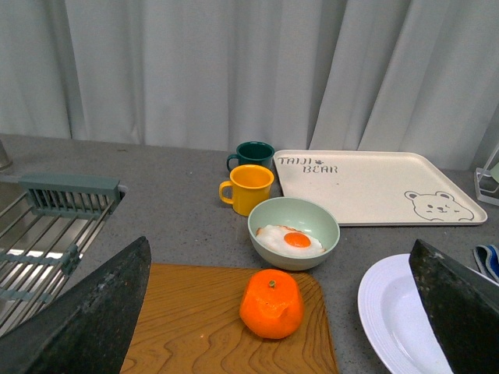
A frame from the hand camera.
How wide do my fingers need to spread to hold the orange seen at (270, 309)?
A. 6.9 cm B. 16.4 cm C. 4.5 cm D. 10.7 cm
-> A
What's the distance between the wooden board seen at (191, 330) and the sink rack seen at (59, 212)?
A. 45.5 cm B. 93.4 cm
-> A
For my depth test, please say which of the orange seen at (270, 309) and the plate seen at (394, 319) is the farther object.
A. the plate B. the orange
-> A
